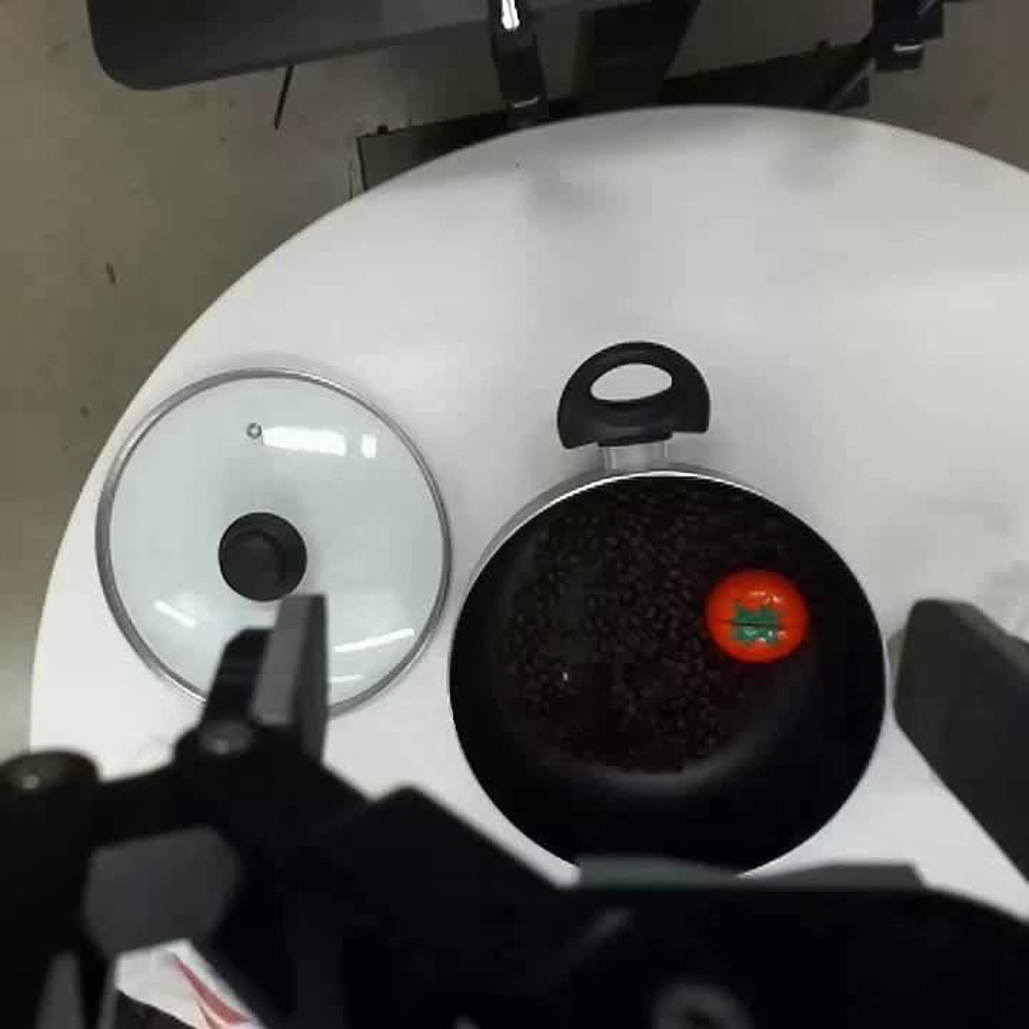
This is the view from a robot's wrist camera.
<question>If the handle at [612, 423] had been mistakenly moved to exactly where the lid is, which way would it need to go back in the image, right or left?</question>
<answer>right</answer>
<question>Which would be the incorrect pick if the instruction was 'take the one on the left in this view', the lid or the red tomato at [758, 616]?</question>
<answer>the red tomato</answer>
